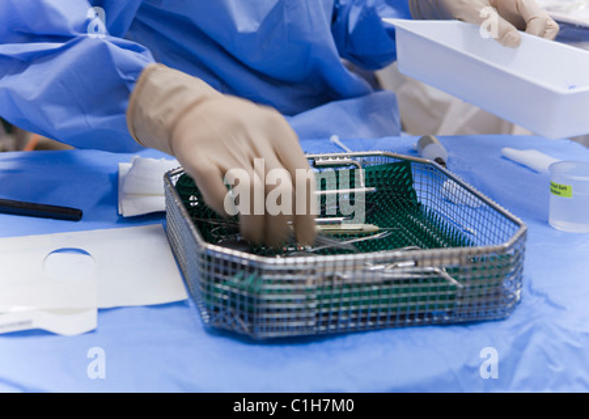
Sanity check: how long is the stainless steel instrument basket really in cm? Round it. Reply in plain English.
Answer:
About 28 cm.
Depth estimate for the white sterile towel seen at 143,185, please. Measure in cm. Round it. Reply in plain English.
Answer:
Looks like 105 cm.
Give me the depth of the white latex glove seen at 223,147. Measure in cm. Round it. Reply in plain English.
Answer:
Around 84 cm.
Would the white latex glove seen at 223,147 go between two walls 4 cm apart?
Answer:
no
